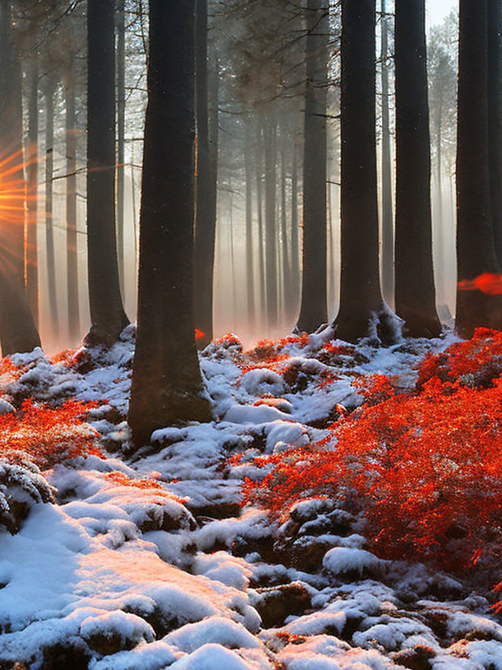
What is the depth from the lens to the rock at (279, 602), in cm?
320.7
